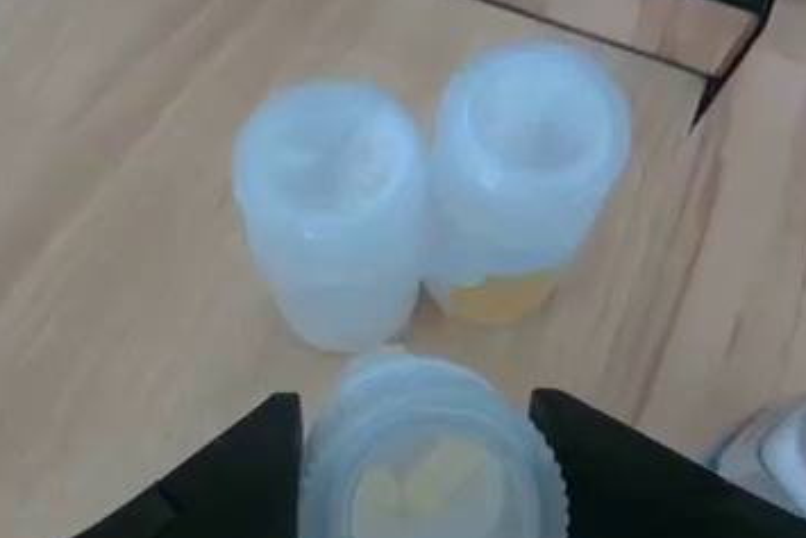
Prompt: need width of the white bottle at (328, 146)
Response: 2.9 centimeters.

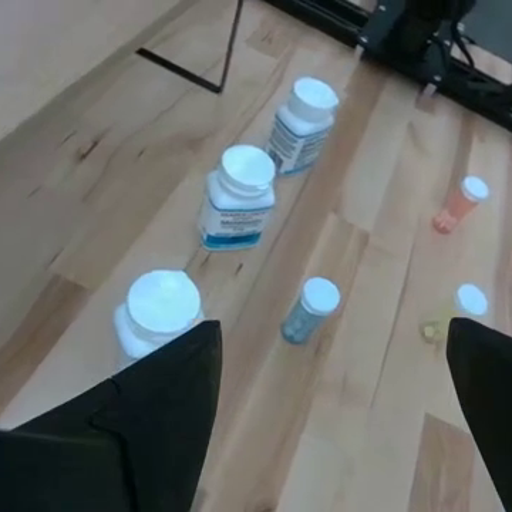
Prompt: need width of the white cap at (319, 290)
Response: 2.7 centimeters.

